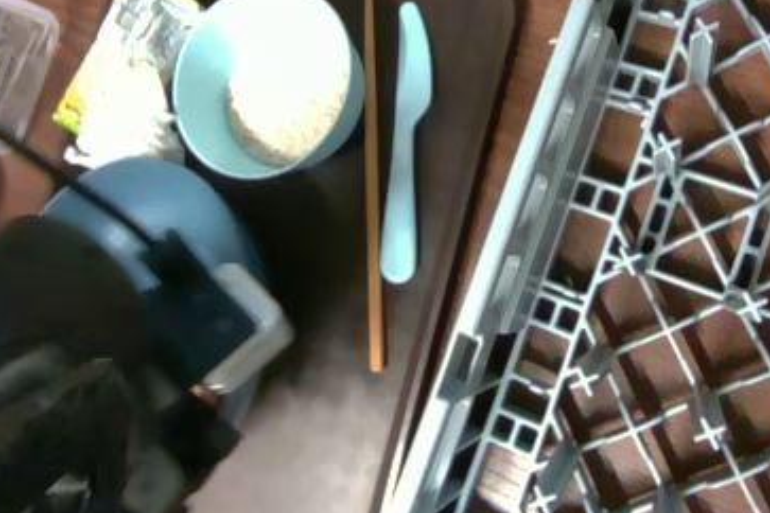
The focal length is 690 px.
**Question:** Determine the left-right offset of the light blue utensil at pixel (412, 60) from the fingertips. No need to be exact.
**Answer:** 43 mm left

**Question:** In the image seen by the wrist camera, must the arm shift upward or downward to aim at the dark brown serving tray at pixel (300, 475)?
**Answer:** down

**Question:** Checking alignment with the dark brown serving tray: does the arm go left or right?
**Answer:** left

**Question:** I'd like the distance from the camera to the light blue utensil at pixel (412, 60). No need to be exact.
**Answer:** 425 mm

**Question:** The dark brown serving tray — how far ahead of the fingertips along the approach axis? No need to be exact.
**Answer:** 223 mm

